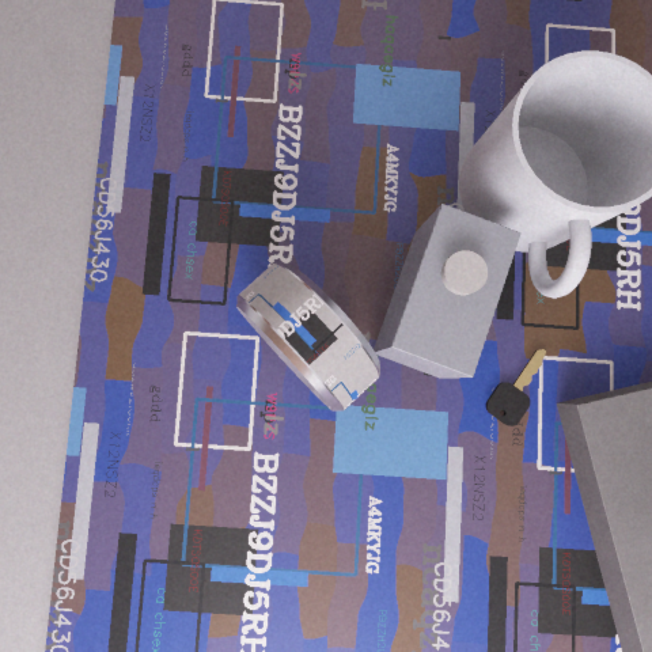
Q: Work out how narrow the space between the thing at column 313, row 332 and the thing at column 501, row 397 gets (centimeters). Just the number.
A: 8.3
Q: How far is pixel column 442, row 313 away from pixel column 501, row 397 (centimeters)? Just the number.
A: 8.9
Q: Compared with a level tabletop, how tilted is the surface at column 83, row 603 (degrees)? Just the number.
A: 0
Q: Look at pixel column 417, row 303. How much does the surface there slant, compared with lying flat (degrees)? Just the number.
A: 0
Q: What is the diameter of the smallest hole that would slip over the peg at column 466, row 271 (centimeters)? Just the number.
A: 2.3
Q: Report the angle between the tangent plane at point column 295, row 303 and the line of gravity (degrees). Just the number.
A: 70
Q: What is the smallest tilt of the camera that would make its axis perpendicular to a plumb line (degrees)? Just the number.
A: 82
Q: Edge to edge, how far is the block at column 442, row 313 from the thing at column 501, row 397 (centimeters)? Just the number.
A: 3.2
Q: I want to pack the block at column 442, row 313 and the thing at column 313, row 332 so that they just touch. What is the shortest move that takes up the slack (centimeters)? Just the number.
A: 1.0
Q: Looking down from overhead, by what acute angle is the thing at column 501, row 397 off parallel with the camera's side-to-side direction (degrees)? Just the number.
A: 54
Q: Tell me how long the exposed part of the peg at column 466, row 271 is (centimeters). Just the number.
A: 0.6
